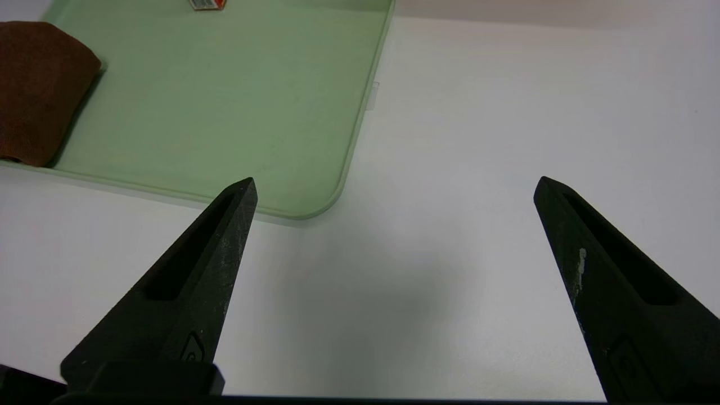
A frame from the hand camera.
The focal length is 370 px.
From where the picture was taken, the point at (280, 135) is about 30.3 cm away.
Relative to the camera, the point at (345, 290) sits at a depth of 24.8 cm.
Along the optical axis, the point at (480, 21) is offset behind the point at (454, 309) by 9.5 cm.
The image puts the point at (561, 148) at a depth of 27.1 cm.
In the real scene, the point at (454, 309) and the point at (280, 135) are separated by 19.0 cm, point to point.
